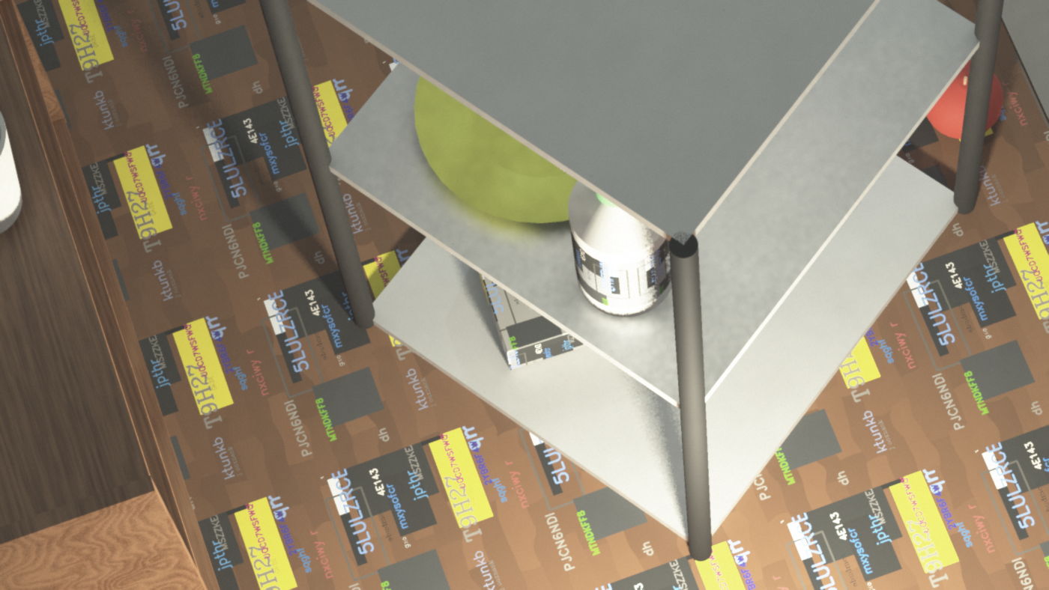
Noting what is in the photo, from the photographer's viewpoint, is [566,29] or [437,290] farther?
[437,290]

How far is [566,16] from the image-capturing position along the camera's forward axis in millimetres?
2111

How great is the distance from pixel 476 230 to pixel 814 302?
37.6 cm

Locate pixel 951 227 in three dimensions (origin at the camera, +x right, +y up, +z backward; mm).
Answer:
(323, 51, -2681)

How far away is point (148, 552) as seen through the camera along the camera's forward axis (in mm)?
2283

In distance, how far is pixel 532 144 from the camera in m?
2.08

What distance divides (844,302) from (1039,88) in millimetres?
978

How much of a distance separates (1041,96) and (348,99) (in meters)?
1.04

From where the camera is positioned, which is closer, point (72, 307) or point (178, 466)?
point (72, 307)

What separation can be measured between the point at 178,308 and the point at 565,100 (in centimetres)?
68.2

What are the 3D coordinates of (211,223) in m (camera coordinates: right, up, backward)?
(-0.240, 0.055, -2.721)

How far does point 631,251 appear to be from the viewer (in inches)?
88.46

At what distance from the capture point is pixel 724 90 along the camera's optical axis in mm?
2087

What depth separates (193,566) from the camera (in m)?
2.34

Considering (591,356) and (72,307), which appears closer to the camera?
(72,307)

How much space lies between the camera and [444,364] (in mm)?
2656

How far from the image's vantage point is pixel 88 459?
86.54 inches
